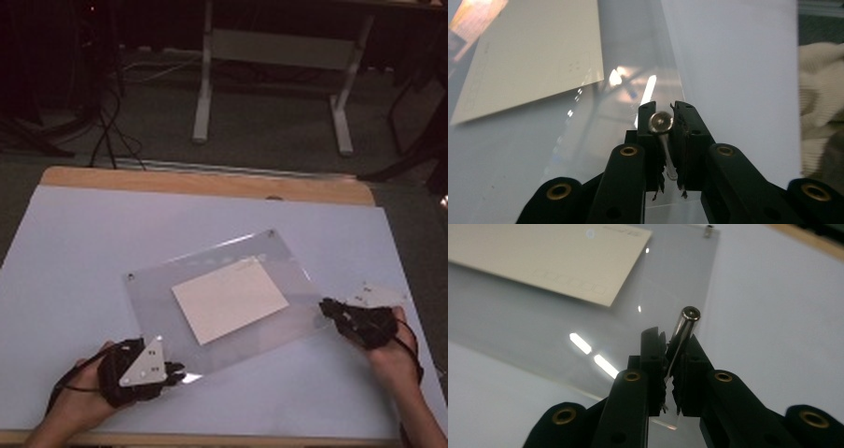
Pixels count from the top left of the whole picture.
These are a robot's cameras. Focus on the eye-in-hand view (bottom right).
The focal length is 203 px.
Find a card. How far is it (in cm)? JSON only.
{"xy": [550, 256], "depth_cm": 19.9}
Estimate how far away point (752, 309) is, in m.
0.20
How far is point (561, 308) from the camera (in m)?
0.17
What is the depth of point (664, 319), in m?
0.17
